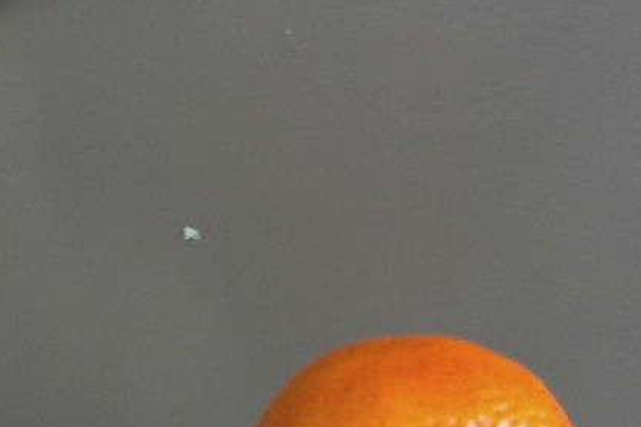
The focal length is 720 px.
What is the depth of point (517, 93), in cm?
24.8
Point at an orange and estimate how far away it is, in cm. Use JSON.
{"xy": [426, 410], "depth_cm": 12.1}
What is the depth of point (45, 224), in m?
0.260
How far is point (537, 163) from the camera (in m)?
0.244
